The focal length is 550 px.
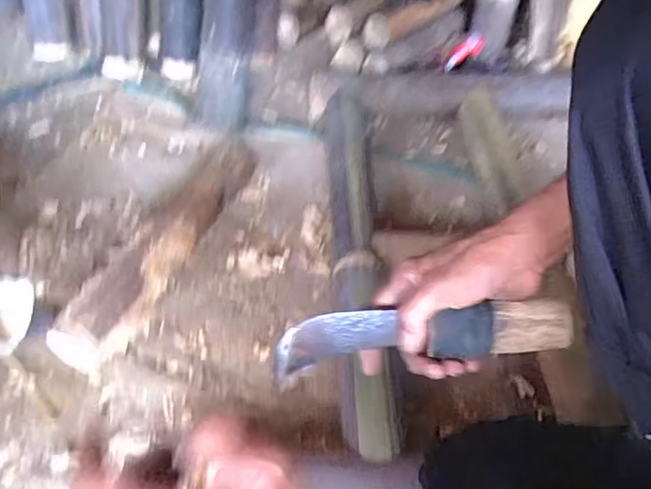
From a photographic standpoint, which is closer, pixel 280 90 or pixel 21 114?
pixel 21 114

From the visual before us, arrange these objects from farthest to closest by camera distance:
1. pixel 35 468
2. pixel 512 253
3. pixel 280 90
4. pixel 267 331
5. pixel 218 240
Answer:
pixel 280 90, pixel 218 240, pixel 267 331, pixel 35 468, pixel 512 253

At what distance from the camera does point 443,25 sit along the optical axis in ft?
3.296

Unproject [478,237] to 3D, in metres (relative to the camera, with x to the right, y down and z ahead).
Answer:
(0.115, -0.005, 0.411)

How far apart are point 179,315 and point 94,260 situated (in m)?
0.136

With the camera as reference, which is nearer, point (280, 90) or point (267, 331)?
point (267, 331)

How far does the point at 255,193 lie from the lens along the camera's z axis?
81.1 centimetres

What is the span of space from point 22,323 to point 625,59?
497 mm

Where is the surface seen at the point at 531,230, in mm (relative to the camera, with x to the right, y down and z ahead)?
(149, -10, 399)

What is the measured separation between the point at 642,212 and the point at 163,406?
0.486 metres

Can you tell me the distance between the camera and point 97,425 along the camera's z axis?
0.562 meters

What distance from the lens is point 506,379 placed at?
0.613 metres

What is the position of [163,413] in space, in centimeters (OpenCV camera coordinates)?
(-16.8, 17.6, 57.2)

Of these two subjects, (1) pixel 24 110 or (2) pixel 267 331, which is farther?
(1) pixel 24 110

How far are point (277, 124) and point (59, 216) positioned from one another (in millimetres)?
346

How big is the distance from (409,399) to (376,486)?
0.459 ft

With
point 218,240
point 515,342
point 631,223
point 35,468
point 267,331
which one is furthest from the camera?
point 218,240

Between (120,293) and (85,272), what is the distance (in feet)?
0.341

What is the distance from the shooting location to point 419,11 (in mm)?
980

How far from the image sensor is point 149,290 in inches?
24.96

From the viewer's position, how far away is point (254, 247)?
715 mm

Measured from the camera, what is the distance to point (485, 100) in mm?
888

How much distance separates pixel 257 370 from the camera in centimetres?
61.4
